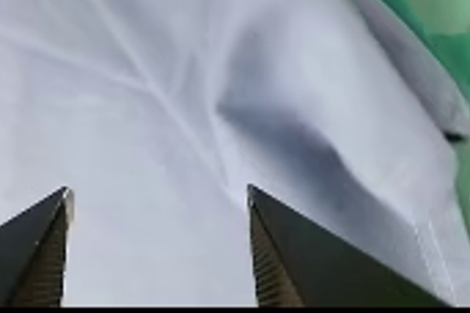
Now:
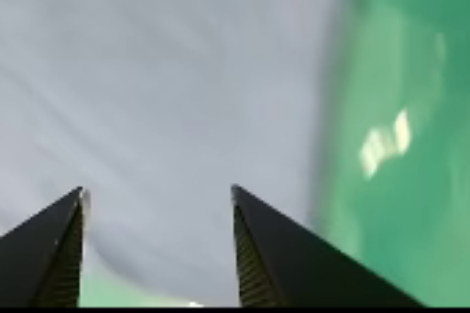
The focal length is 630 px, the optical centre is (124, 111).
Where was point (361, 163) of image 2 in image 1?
out of view
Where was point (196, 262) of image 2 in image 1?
out of view
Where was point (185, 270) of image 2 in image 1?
out of view
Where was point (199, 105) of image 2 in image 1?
out of view
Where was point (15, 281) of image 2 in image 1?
on the gripper
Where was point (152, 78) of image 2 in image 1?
out of view
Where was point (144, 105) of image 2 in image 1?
out of view
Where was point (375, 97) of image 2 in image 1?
out of view
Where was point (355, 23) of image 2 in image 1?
out of view
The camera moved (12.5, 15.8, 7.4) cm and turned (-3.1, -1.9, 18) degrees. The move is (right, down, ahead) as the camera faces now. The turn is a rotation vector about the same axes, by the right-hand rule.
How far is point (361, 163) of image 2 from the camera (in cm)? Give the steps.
In image 1: out of view, so can't triangulate
Depth ≈ 27.1 cm
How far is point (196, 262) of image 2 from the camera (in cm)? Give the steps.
In image 1: out of view, so can't triangulate
Depth ≈ 33.0 cm
